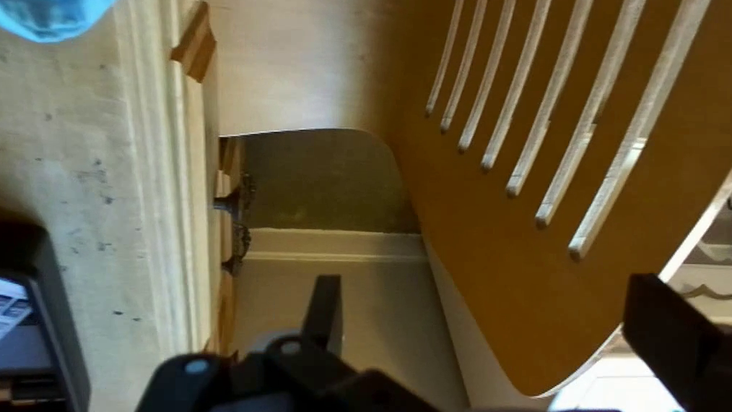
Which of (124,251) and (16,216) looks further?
(124,251)

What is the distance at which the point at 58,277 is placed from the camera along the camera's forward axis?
294 millimetres

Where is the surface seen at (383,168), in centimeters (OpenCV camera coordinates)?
(4.0, -8.3, 118.5)

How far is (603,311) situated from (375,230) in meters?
0.954

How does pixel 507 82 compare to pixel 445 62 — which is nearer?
pixel 507 82

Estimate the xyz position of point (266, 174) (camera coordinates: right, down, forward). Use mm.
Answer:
(-216, -67, 1160)

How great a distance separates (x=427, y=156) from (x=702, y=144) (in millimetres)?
299

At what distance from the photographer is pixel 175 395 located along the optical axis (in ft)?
0.326

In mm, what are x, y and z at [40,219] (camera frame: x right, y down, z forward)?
(-169, 7, 283)

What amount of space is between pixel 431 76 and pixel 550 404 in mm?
408

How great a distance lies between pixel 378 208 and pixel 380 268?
14.1 cm

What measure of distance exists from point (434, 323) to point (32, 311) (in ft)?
2.973

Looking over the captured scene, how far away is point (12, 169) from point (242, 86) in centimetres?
36.9

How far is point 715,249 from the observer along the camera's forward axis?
1402 millimetres

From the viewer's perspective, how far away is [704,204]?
0.278 m

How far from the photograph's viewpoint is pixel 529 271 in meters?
0.396

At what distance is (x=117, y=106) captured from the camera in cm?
25.6

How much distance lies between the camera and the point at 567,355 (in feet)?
1.169

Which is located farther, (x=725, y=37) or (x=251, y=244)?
(x=251, y=244)

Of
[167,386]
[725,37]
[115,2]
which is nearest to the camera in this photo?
[167,386]

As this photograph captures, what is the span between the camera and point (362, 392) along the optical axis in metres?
0.092

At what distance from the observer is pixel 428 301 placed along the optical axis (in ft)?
3.824

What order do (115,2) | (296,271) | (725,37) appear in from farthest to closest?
(296,271) → (725,37) → (115,2)
